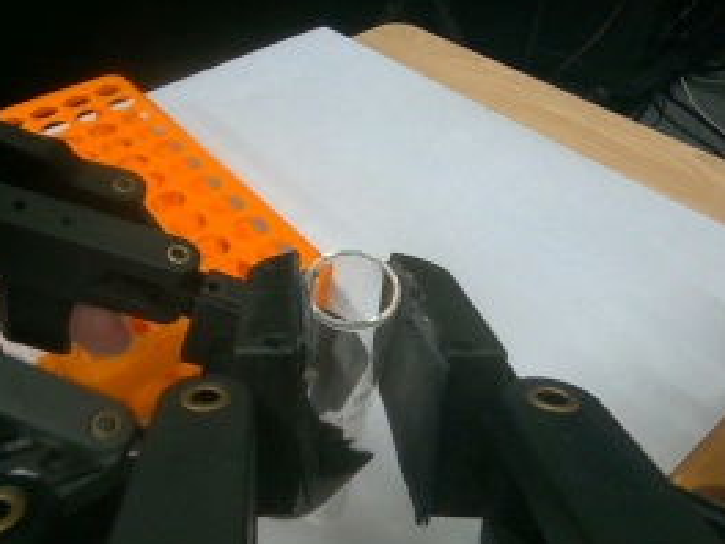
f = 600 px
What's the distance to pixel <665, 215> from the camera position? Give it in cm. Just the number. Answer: 38.1
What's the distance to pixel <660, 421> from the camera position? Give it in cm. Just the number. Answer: 27.9
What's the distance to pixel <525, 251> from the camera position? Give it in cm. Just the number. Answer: 35.3
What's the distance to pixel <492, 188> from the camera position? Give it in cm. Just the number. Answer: 39.5
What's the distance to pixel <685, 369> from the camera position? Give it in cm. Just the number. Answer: 29.9
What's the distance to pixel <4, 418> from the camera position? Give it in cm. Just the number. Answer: 7.8
